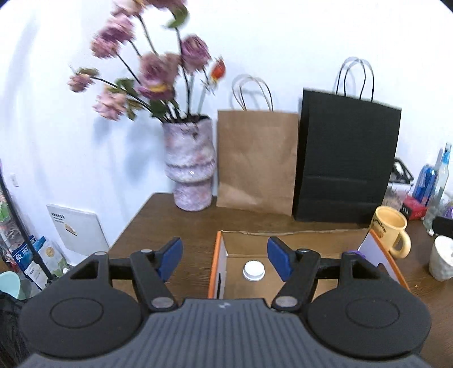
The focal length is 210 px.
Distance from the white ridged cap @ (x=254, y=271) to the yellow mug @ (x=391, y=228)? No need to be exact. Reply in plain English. Roughly 33 cm in a straight line.
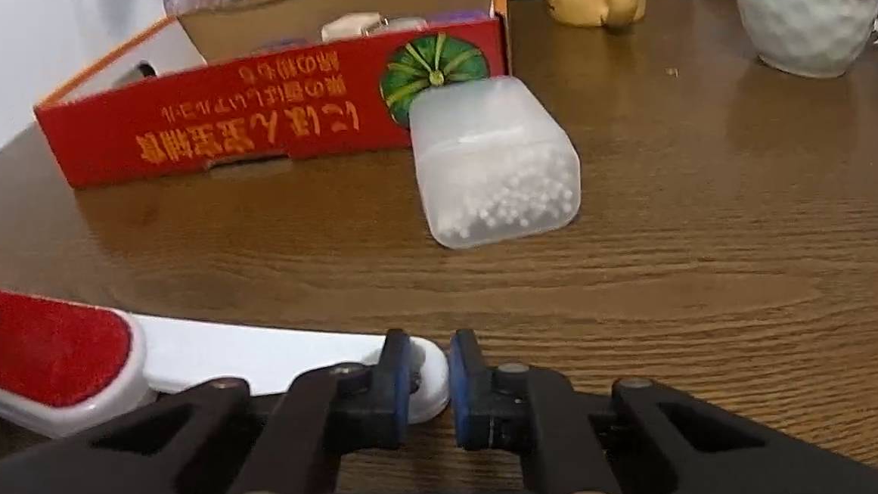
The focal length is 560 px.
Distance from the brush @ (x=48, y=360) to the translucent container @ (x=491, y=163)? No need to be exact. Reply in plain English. Roughly 18 cm in a straight line.
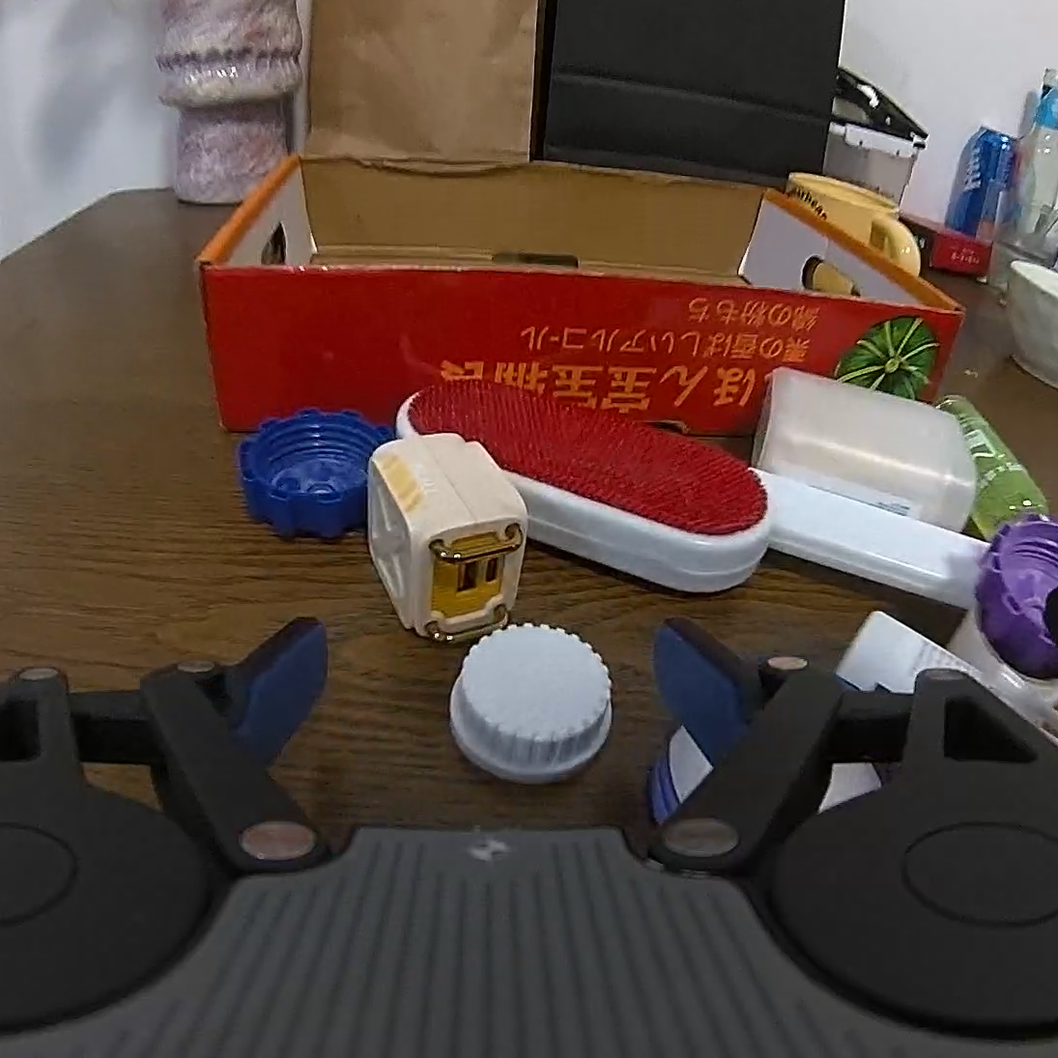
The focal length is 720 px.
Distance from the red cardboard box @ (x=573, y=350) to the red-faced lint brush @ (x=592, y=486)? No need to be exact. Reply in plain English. Roughly 7 cm in a straight line.
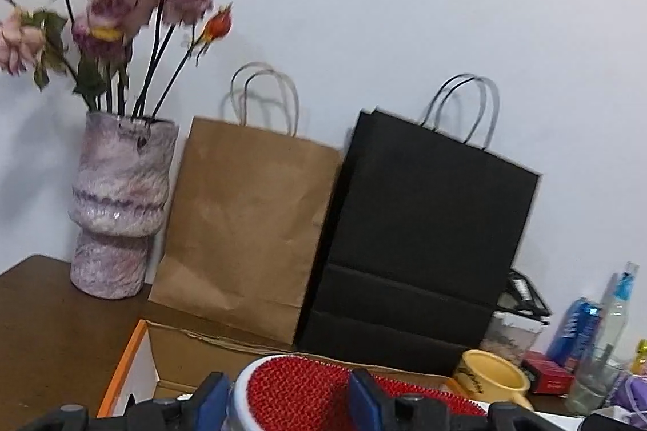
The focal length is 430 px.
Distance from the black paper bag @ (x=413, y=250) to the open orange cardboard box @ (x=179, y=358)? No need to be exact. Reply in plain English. Roughly 31 cm in a straight line.
